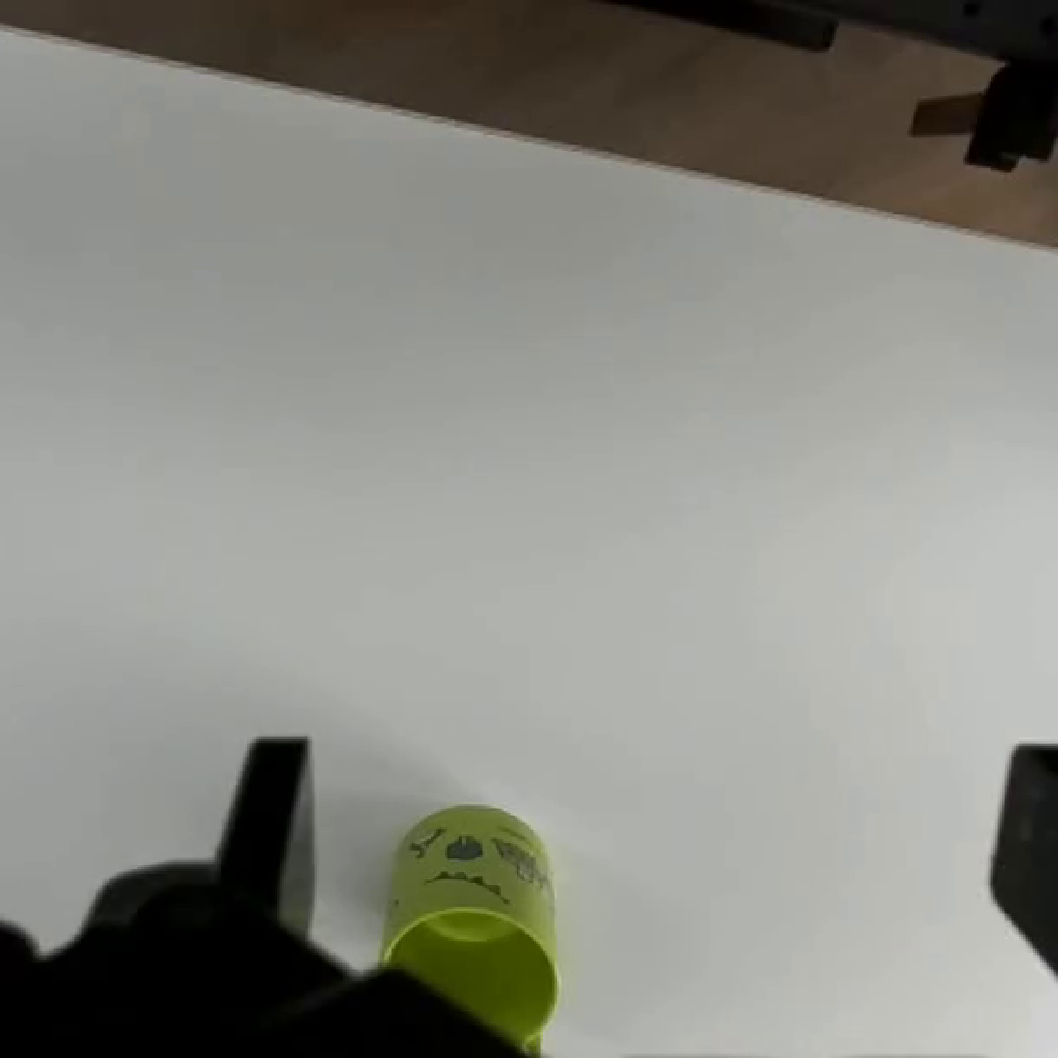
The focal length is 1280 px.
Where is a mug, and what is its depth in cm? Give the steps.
Location: (475, 876)
Edge pixels: (387, 915), (555, 937)
Size in the image = √((555 − 387)² + (937 − 915)²) = 169 px
True size ≈ 7.8 cm
Distance = focal length × true size ÷ size in the image = 1280 × 7.8 ÷ 169 = 59.1 cm
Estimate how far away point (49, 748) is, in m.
0.674
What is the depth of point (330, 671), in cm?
64.7
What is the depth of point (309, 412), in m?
0.599
